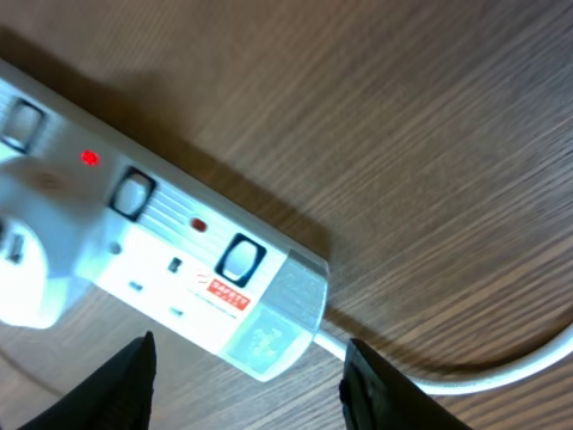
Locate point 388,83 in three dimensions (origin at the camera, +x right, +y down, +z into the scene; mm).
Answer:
(38, -50, 150)

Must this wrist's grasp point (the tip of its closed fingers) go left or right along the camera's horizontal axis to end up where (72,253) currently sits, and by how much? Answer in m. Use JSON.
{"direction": "left", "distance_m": 0.072}

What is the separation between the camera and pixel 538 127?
152mm

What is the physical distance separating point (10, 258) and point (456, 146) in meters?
0.17

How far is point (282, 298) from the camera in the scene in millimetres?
168

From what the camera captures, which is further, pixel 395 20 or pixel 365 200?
pixel 365 200

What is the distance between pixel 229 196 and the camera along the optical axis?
0.18 m

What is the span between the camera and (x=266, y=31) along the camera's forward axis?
0.15 m

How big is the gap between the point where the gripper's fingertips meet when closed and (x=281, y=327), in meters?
0.08

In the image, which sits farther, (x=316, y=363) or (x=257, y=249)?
(x=316, y=363)

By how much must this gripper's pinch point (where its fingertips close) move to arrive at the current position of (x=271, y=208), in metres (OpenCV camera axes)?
(0.002, -0.038, 0.083)

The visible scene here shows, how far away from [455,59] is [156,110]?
11.9cm

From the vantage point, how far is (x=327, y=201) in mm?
173

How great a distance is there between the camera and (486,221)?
0.17 meters

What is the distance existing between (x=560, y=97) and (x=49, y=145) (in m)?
0.20

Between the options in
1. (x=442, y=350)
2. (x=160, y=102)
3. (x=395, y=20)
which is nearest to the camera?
(x=395, y=20)

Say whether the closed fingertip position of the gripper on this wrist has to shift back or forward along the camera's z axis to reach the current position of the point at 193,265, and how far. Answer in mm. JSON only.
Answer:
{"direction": "forward", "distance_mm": 70}

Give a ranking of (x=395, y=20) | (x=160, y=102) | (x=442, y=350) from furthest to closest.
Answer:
(x=442, y=350)
(x=160, y=102)
(x=395, y=20)

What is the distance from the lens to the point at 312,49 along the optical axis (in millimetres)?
148

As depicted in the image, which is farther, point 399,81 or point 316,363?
point 316,363

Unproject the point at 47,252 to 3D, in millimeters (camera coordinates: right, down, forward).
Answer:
(-87, 14, 132)

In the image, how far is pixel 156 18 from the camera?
0.15 m

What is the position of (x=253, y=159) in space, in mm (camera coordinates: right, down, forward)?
(-15, -24, 168)

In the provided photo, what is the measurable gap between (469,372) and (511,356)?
0.067ft

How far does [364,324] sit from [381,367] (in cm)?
12.4

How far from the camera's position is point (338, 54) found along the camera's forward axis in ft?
0.48
